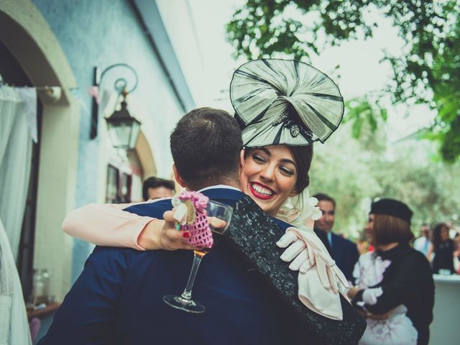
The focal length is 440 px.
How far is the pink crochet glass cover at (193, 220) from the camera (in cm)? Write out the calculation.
Edge pixels: (192, 191), (198, 248)
Real size: about 15.4 cm
Size in pixels = sqrt((198 - 192)^2 + (248 - 191)^2) = 57 px
Depth = focal length * real size / size in pixels = 440 * 15.4 / 57 = 118.9 cm
